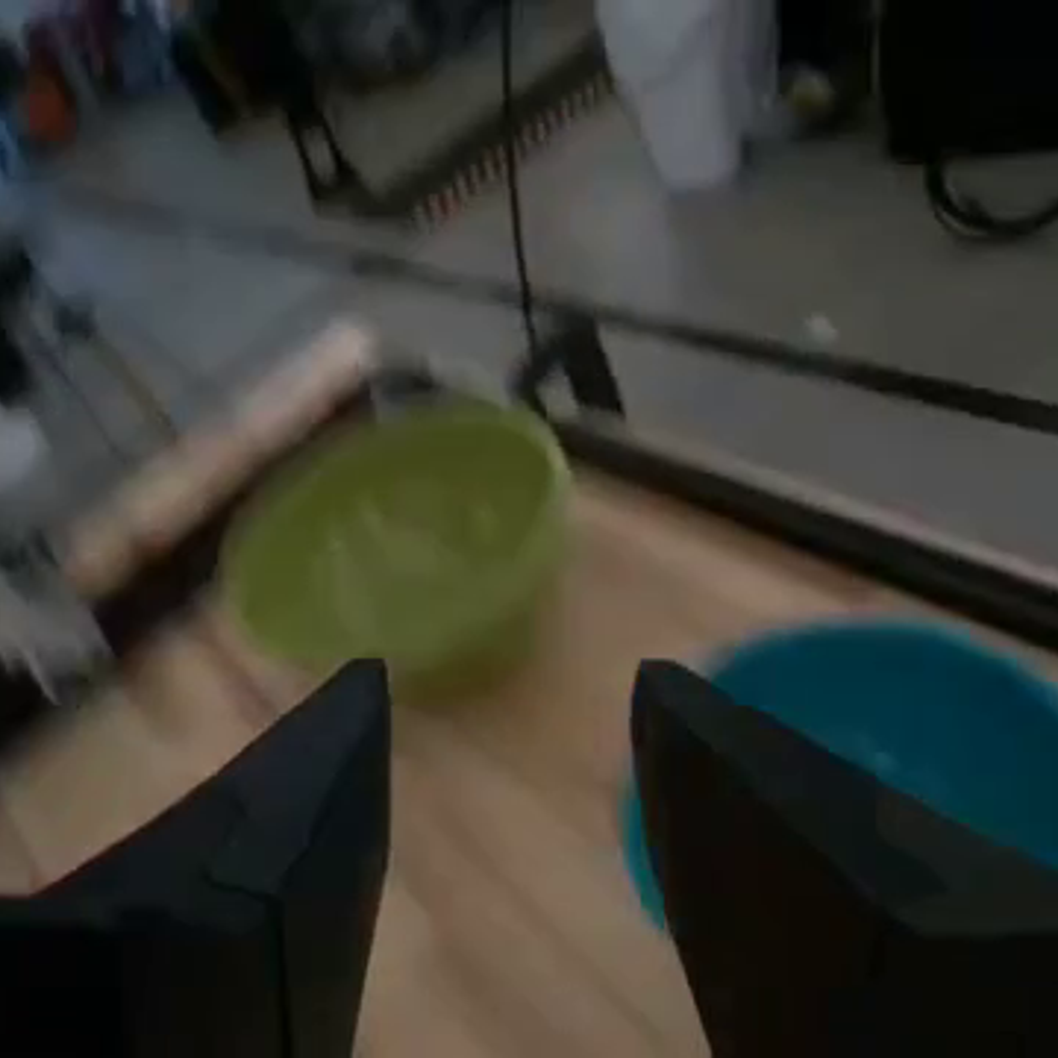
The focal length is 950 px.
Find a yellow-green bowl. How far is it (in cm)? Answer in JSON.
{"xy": [407, 545], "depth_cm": 56.5}
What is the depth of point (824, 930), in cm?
6.3
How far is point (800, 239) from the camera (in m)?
2.253
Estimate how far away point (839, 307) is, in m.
2.021
